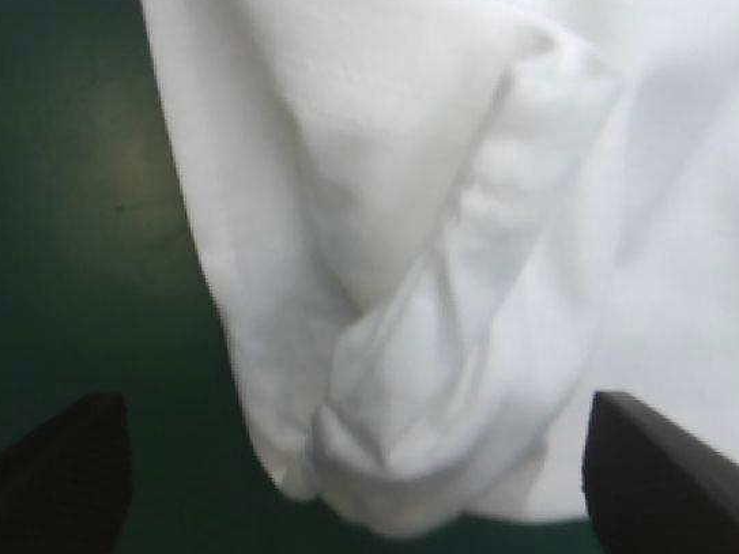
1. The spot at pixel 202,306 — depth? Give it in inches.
6
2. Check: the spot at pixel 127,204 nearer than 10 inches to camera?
yes
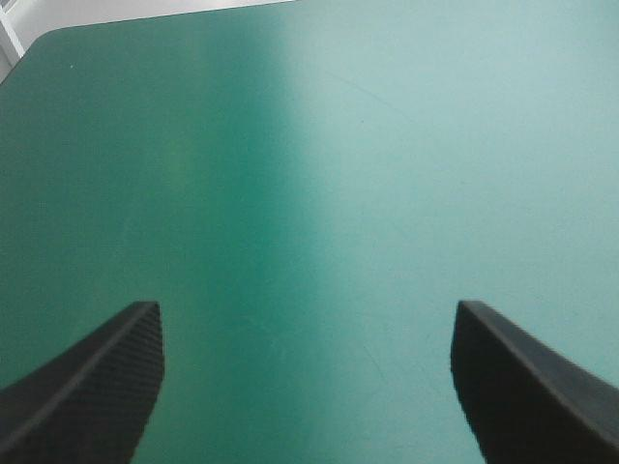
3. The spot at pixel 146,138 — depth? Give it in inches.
18
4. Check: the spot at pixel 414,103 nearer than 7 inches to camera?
no
